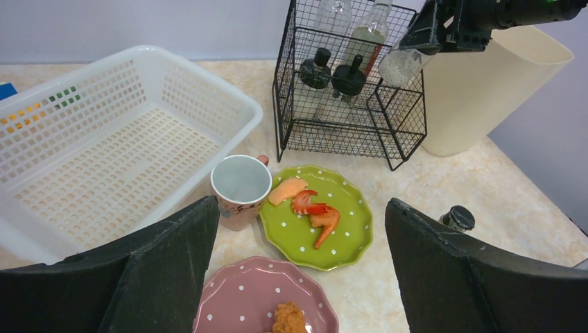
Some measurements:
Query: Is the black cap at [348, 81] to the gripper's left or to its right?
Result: right
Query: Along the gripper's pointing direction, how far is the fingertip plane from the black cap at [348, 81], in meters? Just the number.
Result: 0.378
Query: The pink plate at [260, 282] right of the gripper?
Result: No.
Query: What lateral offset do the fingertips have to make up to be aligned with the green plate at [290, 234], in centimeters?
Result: 1.3 left
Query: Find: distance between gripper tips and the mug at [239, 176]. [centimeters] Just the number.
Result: 30.9
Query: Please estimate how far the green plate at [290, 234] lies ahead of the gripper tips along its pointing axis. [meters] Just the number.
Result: 0.143
